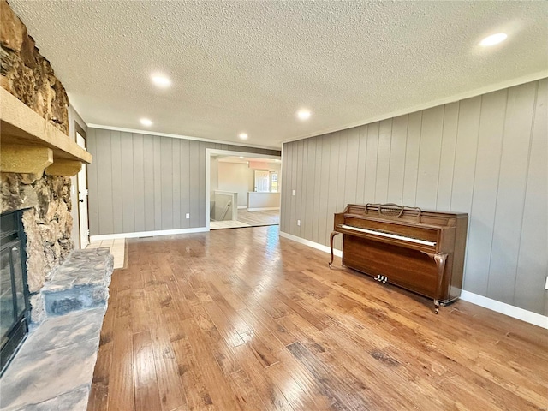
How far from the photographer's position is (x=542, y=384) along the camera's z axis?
1.47 metres

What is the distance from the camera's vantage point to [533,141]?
2135 millimetres

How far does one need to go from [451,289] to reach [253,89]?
295 cm

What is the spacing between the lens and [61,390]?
108 cm

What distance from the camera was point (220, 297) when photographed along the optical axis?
248 centimetres

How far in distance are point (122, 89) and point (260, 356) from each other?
2.96 meters

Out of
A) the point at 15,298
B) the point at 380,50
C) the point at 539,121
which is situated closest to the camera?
the point at 15,298

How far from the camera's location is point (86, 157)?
1.87m

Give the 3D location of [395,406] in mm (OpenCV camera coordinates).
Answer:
(660, 1094, 1295)

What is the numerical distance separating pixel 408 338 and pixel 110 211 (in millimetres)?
5197

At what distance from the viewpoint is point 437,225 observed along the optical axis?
2439 millimetres

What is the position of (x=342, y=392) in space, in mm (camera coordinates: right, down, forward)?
(398, 1082, 1374)

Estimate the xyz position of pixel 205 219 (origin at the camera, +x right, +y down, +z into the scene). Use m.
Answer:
(-1.68, 0.34, 5.79)

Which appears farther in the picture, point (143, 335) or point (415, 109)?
point (415, 109)

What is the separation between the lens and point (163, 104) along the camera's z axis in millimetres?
3084

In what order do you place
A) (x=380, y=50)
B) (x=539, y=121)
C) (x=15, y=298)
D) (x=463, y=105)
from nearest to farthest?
(x=15, y=298), (x=380, y=50), (x=539, y=121), (x=463, y=105)

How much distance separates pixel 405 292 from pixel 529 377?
120 centimetres

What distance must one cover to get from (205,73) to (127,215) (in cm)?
384

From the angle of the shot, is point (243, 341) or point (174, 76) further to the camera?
point (174, 76)

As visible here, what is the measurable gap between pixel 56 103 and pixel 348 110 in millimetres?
3216

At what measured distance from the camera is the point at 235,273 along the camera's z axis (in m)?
3.16

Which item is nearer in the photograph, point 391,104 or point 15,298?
point 15,298

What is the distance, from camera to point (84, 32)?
1633mm
